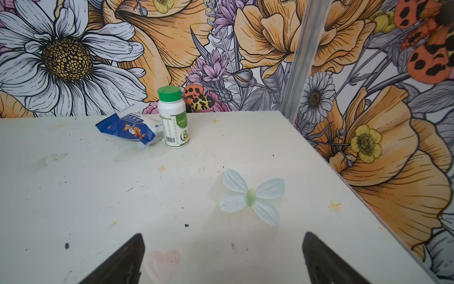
Suppose the pale blue printed butterfly and the upright bottle located at (172, 117) swapped positions. From the camera's view, which side of the upright bottle located at (172, 117) would the pale blue printed butterfly sit on, left or right?
(1) left
(2) right
Answer:
1
Knock the pale blue printed butterfly into the packet located at (128, 127): which way does the packet located at (128, 127) go on camera, right or left?
(1) right
(2) left
Answer:
2
